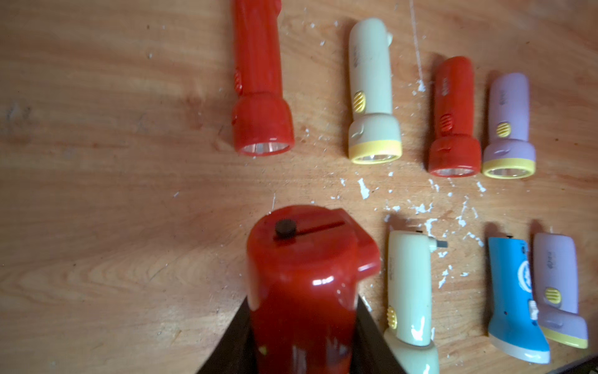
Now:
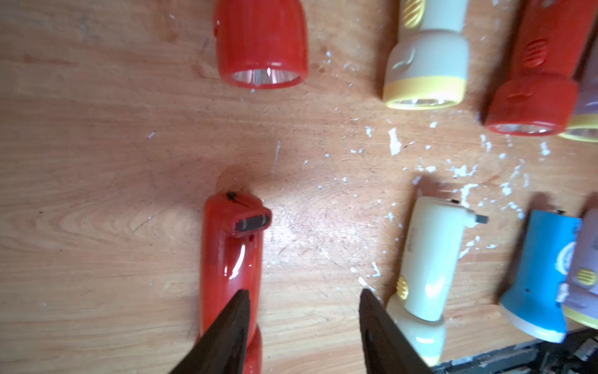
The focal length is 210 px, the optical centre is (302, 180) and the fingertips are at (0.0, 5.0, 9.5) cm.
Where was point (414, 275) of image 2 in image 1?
[398, 302]
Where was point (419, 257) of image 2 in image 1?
[399, 284]
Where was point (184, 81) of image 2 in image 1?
[204, 154]
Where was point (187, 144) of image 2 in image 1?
[203, 200]
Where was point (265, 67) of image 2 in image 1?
[266, 142]
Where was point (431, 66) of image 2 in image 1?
[376, 134]
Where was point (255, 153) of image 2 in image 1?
[256, 204]
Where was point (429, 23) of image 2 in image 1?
[369, 109]
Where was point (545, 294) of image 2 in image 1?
[520, 314]
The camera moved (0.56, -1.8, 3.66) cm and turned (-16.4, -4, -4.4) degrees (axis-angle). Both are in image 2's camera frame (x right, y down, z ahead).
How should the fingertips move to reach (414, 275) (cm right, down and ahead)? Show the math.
In image 1: (398, 302)
Lens distortion: small
With the camera's turn undone = (398, 302) rotated by (16.4, 4, 4.4) degrees = (397, 240)
Parallax in y = 240 - 275 = -35 px
Pixels from centre = 240 - 180 = 60 px
Depth = (focal length * move down - pixels from centre * move ahead) / parallax = (210 * (-1.8) - 60 * 3.66) / (-35) = (-378 - 219.6) / (-35) = -597.6 / (-35) = 17.1 cm
Right of the camera ~ 9.1 cm
Down from the camera ~ 7.2 cm
From the fingertips = (right, down, depth) - fingertips = (9.1, 7.2, 17.1) - (0.0, 5.0, 9.5) = (9.1, 2.2, 7.6) cm
Is that point where the fingertips would close? no
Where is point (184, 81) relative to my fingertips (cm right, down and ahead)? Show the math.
In image 1: (204, 154)
Lens distortion: small
With the camera's turn undone = (204, 154) rotated by (16.4, 4, 4.4) degrees = (219, 83)
Parallax in x = 219 - 184 = 35 px
Pixels from centre = 219 - 302 = -83 px
Depth = (focal length * move right - pixels from centre * move ahead) / parallax = (210 * 0.56 - (-83) * 3.66) / 35 = (117.6 - (-303.78)) / 35 = 421.38 / 35 = 12.0 cm
Right of the camera ~ -6.8 cm
Down from the camera ~ -5.4 cm
From the fingertips = (right, down, depth) - fingertips = (-6.8, -5.4, 12.0) - (0.0, 5.0, 9.5) = (-6.8, -10.4, 2.5) cm
Is that point where the fingertips would close? no
